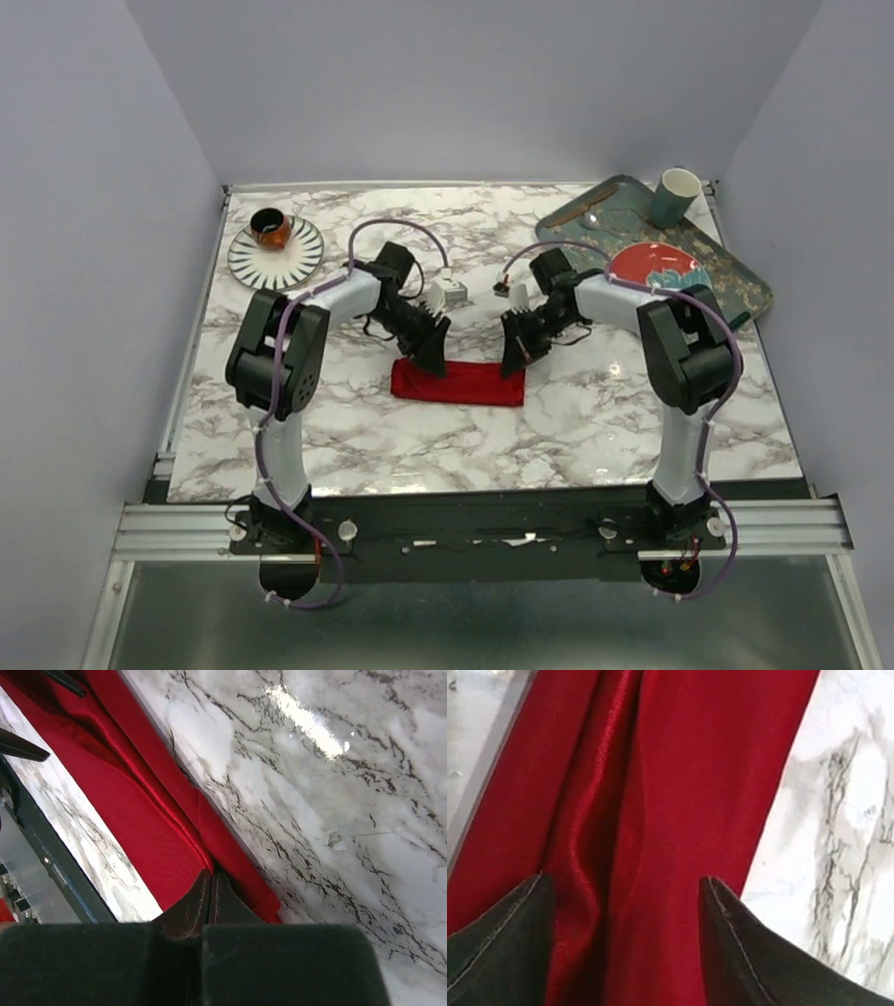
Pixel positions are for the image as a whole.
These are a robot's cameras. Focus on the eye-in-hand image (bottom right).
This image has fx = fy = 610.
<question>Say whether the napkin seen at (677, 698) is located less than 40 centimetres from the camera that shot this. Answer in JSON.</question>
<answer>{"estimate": true}</answer>
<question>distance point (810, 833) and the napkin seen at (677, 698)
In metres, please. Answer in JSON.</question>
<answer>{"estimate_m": 0.086}</answer>
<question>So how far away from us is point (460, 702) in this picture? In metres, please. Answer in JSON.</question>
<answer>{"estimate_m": 0.143}</answer>
